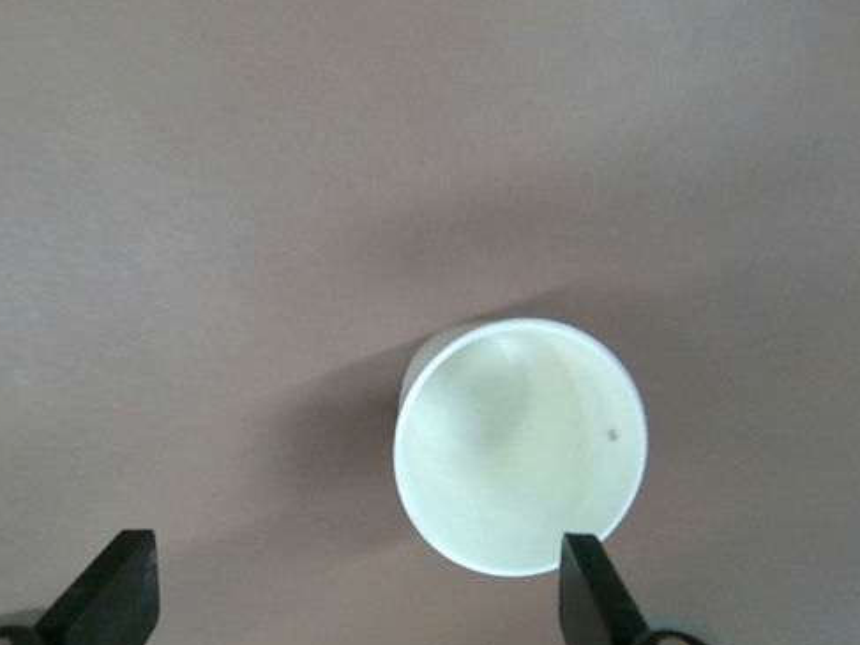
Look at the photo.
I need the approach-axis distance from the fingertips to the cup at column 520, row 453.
10 centimetres
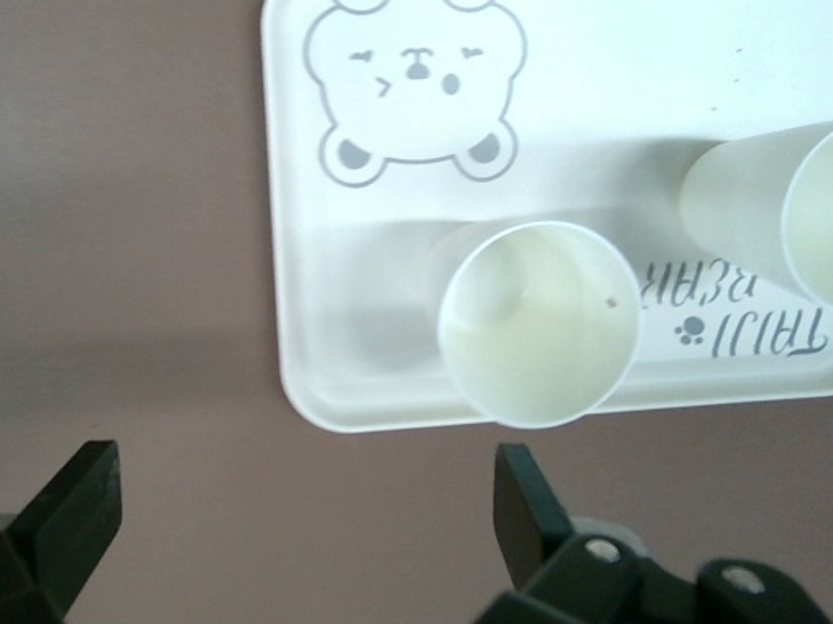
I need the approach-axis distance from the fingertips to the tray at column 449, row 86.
14 centimetres
